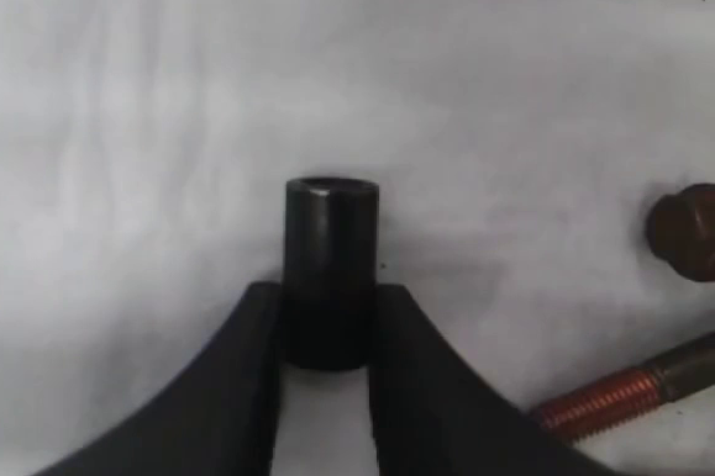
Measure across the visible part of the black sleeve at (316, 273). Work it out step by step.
True size ≈ 1.8 cm
Endpoints: (283, 272), (376, 275)
Apparent size = sqrt((376 - 283)^2 + (275 - 272)^2) = 93 px
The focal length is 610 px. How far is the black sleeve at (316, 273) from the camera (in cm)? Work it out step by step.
Depth = focal length * true size / apparent size = 610 * 1.8 / 93 = 11.8 cm
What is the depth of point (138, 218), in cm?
12.1
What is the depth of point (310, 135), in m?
0.124
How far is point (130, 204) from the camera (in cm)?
12.0
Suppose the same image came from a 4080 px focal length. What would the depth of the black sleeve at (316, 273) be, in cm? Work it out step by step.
Depth = focal length * true size / apparent size = 4080 * 1.8 / 93 = 79.0 cm
